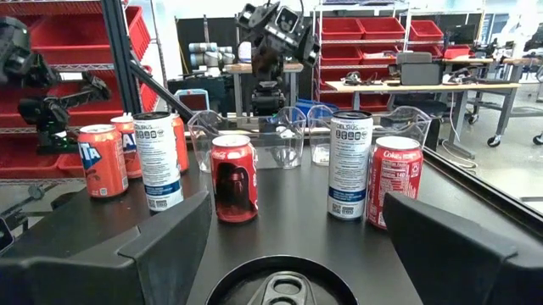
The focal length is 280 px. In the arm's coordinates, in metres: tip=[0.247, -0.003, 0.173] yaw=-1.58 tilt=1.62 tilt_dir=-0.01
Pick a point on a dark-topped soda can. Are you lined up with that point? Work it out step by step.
Dark-topped soda can: pixel (273, 287)
Spot straight below the gripper: below the picture
Error right in the picture ≈ -0.011 m
Error up in the picture ≈ -0.014 m (measured parallel to the ground, though from here the point appears above the landing spot)
Picture right, in the arm's axes = (cos(yaw), sin(yaw)) = (cos(-1.58), sin(-1.58)) = (-0.009, -1.000)
Picture up, in the arm's axes = (-sin(yaw), cos(yaw)) = (1.000, -0.009)
Move = error right × picture right + error up × picture up = -0.011 × (-0.009, -1.000) + (-0.014) × (1.000, -0.009) = (-0.014, 0.011) m
New position = tip + move = (0.247, -0.003) + (-0.014, 0.011) = (0.233, 0.008) m
Length of the move = √((-0.014)² + 0.011²) = 0.018 m
Lined up (within 0.02 m)? 0.018 < 0.02, so yes
